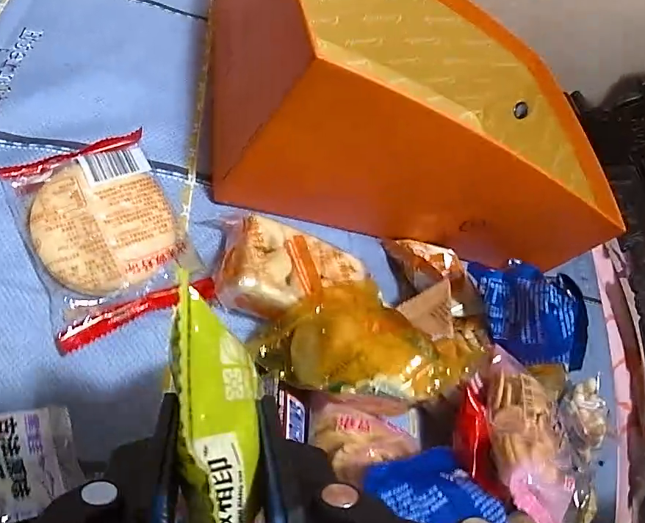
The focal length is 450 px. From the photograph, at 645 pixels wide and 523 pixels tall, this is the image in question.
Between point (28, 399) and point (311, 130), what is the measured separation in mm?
169

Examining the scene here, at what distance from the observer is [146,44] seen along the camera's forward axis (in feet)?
0.884

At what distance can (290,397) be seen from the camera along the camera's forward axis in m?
0.204

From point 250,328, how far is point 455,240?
16.2 cm

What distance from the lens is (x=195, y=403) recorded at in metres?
0.090

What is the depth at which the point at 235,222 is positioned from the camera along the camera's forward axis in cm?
22.5

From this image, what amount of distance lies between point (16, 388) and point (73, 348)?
0.103ft

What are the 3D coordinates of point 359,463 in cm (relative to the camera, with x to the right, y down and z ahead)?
(2.0, 9.1, 19.2)

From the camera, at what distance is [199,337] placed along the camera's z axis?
0.100 meters

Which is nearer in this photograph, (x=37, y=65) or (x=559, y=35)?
(x=37, y=65)

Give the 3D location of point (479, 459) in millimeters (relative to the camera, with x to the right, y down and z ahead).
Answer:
(91, 104, 221)

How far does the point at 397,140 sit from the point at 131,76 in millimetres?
170

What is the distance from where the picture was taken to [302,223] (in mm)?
270

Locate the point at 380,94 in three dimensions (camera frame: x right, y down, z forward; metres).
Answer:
(0.026, -0.068, 0.178)

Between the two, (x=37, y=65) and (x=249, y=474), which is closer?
(x=249, y=474)

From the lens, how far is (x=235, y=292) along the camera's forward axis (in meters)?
0.203

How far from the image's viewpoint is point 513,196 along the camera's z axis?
0.256 m

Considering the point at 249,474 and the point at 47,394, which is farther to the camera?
the point at 47,394

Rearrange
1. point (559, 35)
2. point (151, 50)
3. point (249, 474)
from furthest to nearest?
point (559, 35), point (151, 50), point (249, 474)

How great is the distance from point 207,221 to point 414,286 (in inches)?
5.35

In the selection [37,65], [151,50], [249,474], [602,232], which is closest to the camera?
[249,474]

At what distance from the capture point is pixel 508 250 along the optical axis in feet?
1.077

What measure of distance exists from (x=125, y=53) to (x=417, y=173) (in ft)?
0.653
